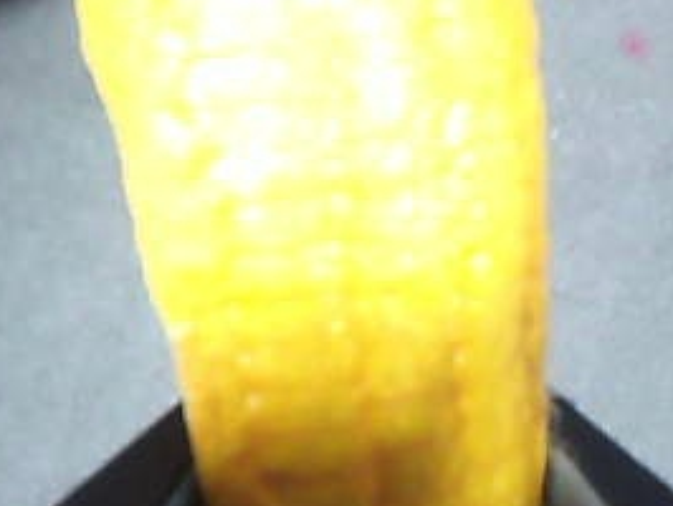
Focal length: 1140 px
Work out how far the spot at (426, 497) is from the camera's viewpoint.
4.0 inches
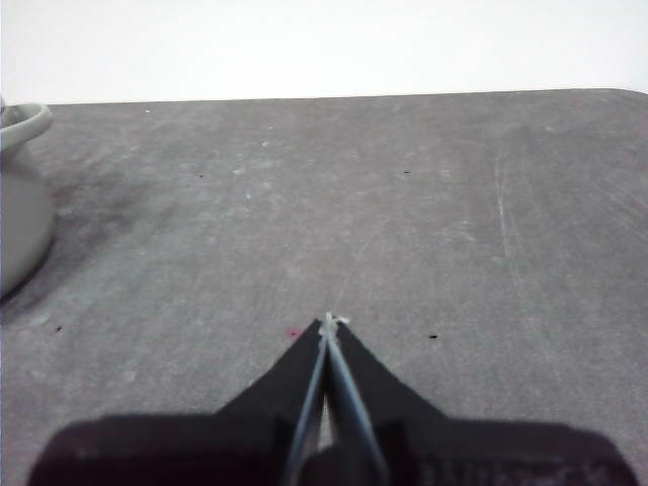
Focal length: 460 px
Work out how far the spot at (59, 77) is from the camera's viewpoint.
28.3 inches
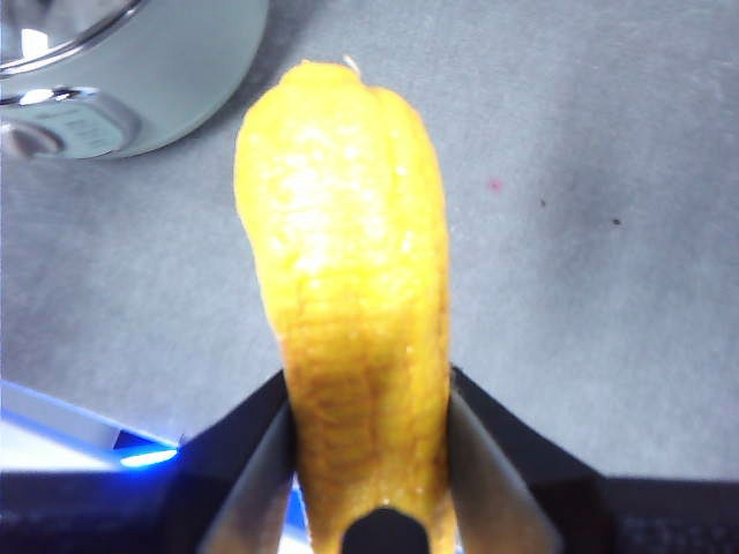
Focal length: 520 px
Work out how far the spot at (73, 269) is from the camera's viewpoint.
15.7 inches
